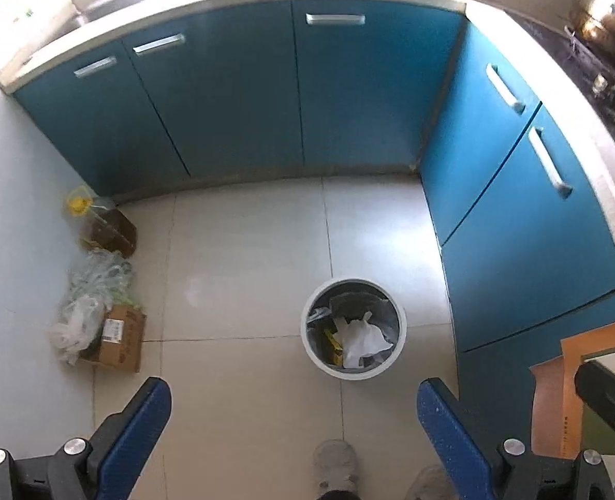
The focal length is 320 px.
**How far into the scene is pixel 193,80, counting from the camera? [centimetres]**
70.0

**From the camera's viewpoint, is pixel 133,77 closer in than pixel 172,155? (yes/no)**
yes

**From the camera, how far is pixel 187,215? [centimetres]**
114.8

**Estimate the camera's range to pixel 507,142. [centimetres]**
53.4

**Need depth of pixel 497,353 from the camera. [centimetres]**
61.1

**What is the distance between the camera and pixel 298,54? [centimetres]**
66.9

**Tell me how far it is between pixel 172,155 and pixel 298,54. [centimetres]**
54.6

